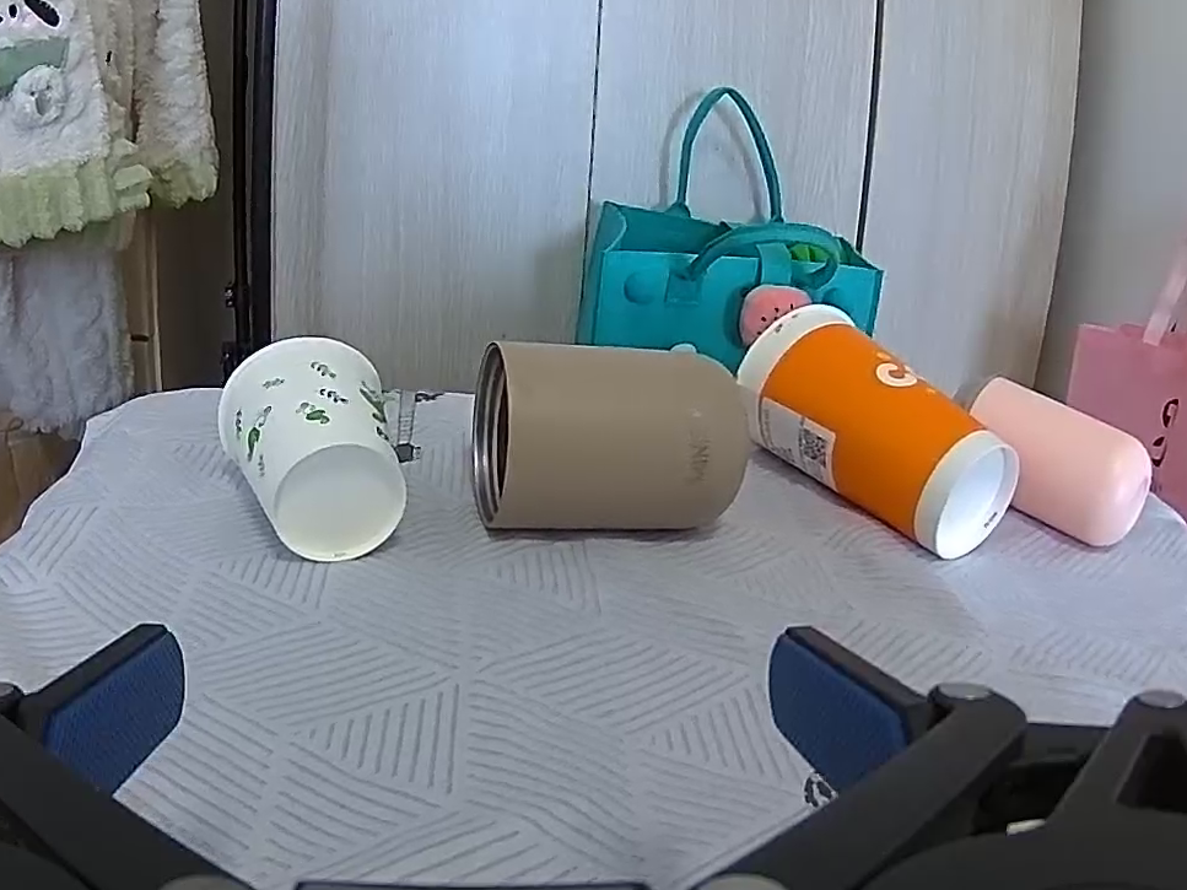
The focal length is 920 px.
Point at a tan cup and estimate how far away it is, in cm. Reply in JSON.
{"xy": [588, 441], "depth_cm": 34.3}
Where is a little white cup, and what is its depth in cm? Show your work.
Position in the image: (302, 419)
Opposite edges: (241, 468), (390, 432)
Size in the image = sqrt((390 - 241)**2 + (468 - 432)**2) = 153 px
Real size ~ 6.0 cm
Distance = focal length * real size / size in the image = 920 * 6.0 / 153 = 36.1 cm
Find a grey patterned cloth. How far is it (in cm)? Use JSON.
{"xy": [458, 706], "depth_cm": 26.8}
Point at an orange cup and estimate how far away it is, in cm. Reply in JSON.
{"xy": [834, 402], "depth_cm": 40.6}
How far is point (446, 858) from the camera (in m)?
0.21
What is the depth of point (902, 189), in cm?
102.6
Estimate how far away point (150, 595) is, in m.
0.31
